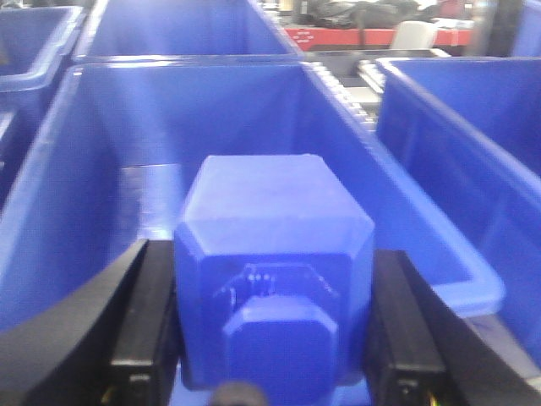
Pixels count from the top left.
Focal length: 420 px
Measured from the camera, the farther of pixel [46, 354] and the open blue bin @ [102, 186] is the open blue bin @ [102, 186].
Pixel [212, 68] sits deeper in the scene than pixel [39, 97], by 108 mm.
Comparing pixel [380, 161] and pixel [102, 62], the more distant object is pixel [102, 62].
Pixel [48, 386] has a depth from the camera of 58 mm.
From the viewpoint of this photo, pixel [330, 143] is 546 mm away.
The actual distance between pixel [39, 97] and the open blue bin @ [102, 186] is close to 152 mm.
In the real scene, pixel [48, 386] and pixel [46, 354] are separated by 7 mm, point to point.
